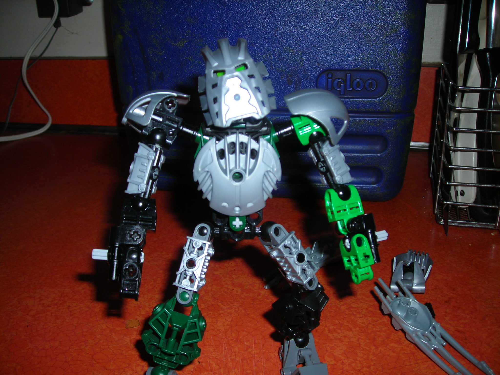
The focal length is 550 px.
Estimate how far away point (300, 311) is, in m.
0.272
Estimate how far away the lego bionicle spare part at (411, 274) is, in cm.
39.7
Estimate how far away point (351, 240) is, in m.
0.289
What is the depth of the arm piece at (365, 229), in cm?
30.3
